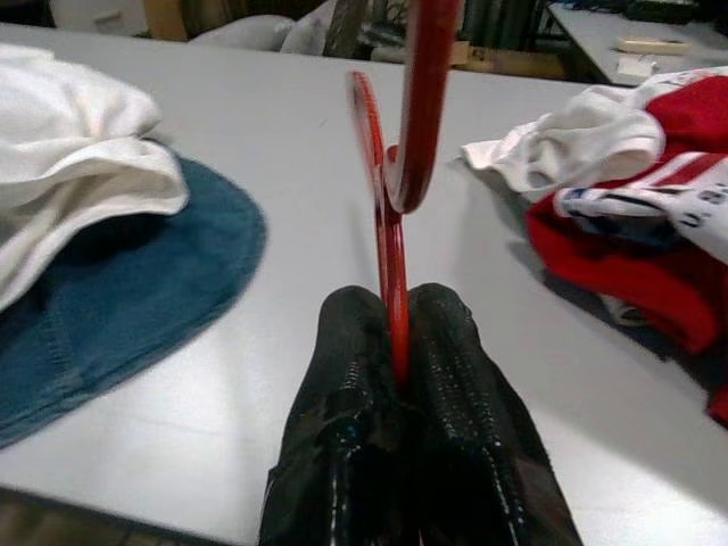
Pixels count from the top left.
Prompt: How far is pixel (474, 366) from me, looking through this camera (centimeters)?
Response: 6.8 cm from the camera.

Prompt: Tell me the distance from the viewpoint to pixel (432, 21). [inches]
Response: It's about 1.9 in away.

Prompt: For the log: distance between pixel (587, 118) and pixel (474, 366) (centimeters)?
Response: Best guess: 29.7 cm.

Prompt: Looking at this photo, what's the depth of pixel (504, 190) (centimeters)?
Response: About 40.7 cm from the camera.

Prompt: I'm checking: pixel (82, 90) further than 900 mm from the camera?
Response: nope

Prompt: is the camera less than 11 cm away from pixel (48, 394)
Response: nope

